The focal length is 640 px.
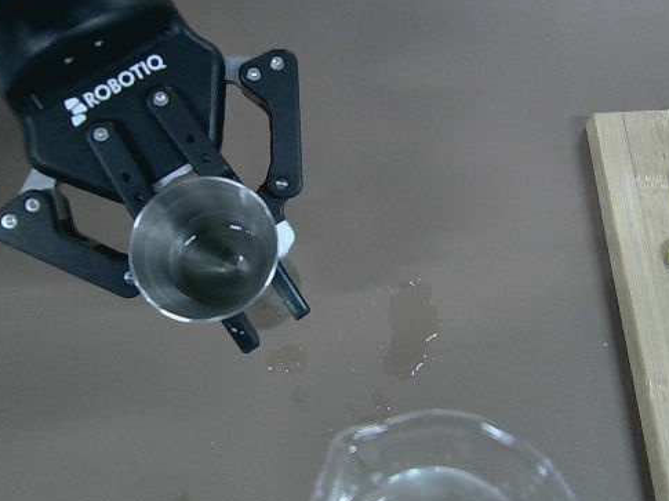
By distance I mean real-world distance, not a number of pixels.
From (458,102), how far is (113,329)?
0.28 metres

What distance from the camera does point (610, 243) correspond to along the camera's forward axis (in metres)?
0.40

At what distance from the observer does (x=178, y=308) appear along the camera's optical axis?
0.22 metres

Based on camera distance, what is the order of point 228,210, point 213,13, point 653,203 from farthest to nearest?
point 213,13, point 653,203, point 228,210

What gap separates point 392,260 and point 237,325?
0.17m

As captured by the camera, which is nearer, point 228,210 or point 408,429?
point 228,210

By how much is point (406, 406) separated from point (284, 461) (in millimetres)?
78

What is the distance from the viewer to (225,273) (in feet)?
0.79

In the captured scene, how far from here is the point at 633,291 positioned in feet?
1.26

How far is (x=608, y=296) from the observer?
1.315ft

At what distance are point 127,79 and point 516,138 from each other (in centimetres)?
28.1

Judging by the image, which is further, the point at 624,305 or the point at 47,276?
the point at 47,276

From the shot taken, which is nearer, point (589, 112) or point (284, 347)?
point (284, 347)

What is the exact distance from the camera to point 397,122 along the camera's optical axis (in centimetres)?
44.4

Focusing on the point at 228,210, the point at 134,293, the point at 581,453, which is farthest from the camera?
the point at 581,453

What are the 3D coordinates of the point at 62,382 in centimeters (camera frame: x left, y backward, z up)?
(16.4, -40.1, -8.0)

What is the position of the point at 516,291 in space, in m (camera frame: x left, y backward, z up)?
(-0.117, -0.404, -0.027)

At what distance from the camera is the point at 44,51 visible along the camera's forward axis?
8.71 inches

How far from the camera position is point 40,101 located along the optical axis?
0.24m

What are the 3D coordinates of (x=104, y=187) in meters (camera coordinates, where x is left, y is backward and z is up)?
(0.086, -0.245, 0.024)

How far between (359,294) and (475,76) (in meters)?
0.18

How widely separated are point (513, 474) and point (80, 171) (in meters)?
0.29

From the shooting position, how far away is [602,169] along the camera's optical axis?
0.41m
